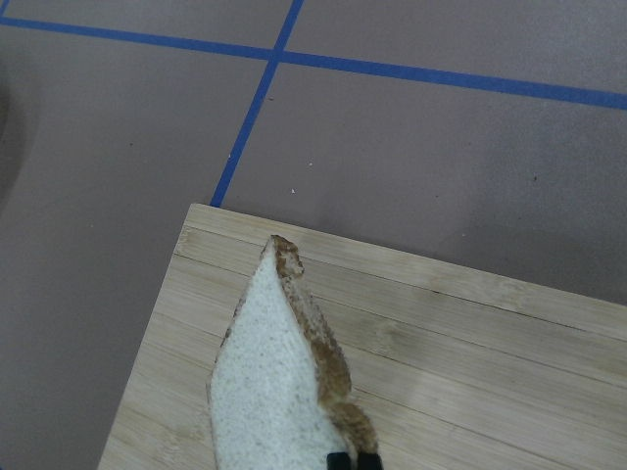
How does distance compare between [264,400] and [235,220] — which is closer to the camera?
[264,400]

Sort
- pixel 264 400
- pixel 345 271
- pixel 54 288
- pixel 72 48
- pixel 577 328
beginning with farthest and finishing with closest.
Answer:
1. pixel 72 48
2. pixel 54 288
3. pixel 345 271
4. pixel 577 328
5. pixel 264 400

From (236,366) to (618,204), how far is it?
0.24m

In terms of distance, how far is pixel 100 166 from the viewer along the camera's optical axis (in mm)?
413

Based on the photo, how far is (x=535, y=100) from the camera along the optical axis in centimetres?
29.7

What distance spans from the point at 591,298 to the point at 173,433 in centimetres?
27.1

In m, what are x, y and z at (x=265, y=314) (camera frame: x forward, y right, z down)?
(0.166, -0.018, 0.030)

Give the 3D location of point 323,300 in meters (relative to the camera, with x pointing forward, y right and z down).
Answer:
(0.293, 0.007, 0.043)

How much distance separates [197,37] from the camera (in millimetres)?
416

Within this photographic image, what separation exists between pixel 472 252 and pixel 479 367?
0.07 metres

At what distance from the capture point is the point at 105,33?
0.46 meters

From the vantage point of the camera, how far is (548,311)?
0.815ft

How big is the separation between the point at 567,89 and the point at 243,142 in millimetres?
235

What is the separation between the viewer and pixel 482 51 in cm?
31.9

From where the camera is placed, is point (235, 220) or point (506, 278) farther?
point (235, 220)

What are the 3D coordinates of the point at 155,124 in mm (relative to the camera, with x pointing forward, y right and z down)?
(404, -142, -97)

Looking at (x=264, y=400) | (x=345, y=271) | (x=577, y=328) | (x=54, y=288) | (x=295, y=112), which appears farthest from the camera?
(x=54, y=288)

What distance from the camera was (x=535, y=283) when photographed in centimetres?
27.0

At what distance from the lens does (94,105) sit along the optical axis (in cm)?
43.8

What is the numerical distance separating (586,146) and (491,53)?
92 mm

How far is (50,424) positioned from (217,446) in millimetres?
274

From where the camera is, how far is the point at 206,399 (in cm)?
30.4
